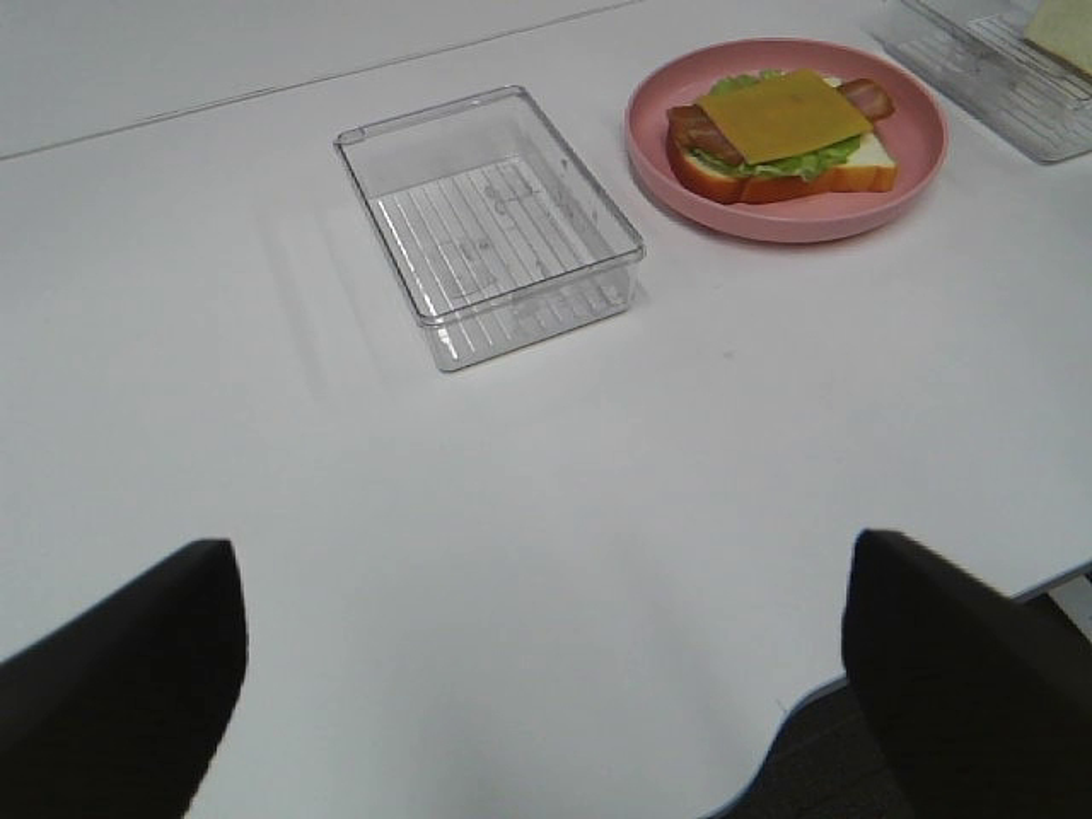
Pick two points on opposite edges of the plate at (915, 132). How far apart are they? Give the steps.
Real size: about 20.4 cm
Opposite edges: (627, 140), (947, 140)
Size in pixels = 947 - 627 = 320 px
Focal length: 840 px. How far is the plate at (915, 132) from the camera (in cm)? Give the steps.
Depth = focal length * real size / size in pixels = 840 * 20.4 / 320 = 53.5 cm
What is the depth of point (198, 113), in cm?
66.1
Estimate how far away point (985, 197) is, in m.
0.552
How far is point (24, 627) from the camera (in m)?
0.385
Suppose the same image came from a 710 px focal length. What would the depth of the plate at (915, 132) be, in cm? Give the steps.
Depth = focal length * real size / size in pixels = 710 * 20.4 / 320 = 45.3 cm
